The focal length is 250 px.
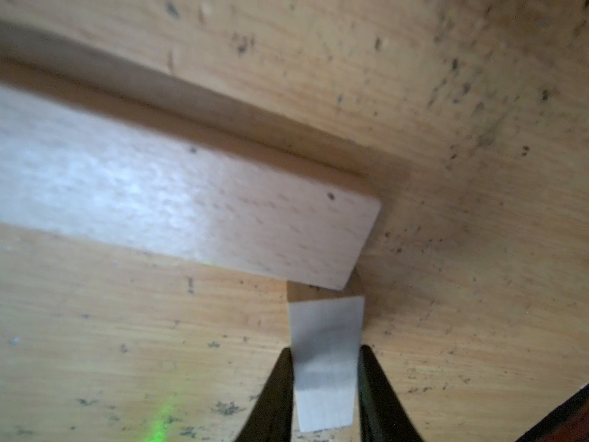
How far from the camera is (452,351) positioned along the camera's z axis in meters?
0.10

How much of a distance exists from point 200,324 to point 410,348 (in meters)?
0.09

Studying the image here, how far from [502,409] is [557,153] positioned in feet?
0.46

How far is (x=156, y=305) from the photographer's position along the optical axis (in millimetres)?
87

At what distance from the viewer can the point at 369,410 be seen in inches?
2.89

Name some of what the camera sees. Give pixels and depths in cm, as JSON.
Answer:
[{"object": "pale plank", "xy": [325, 326], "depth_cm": 7.8}]

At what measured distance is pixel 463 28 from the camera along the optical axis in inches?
2.11

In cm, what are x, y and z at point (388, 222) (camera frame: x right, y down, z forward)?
(3.0, 0.0, 7.6)

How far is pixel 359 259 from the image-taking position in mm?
81

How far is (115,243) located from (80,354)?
6.2 centimetres

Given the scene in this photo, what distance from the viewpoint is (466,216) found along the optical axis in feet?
0.25

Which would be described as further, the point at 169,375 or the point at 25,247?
the point at 169,375

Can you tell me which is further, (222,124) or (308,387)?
(308,387)

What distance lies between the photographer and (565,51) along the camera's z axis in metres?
0.06

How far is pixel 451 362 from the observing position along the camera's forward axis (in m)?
0.11

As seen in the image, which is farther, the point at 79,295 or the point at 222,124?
the point at 79,295

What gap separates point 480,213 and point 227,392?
4.69 inches

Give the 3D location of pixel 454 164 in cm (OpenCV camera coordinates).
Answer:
(4.6, -1.5, 6.7)
